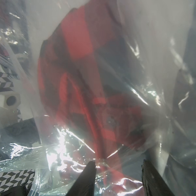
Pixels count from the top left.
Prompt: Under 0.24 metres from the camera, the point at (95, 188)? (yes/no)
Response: Yes

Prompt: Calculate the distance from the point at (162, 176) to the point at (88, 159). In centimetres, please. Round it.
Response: 9 centimetres

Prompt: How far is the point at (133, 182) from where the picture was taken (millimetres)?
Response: 115 millimetres

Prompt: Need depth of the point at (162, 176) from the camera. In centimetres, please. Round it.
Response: 9 centimetres

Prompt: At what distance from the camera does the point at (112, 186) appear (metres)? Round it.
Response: 0.12 metres

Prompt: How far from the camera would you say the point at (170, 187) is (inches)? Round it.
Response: 4 inches

